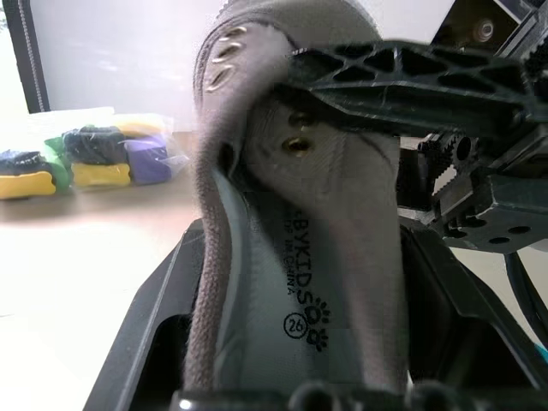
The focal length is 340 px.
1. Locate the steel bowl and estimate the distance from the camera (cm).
I can't find the steel bowl in this picture.
2. Locate a shoe and estimate the distance from the camera (cm).
300,258, 8 centimetres
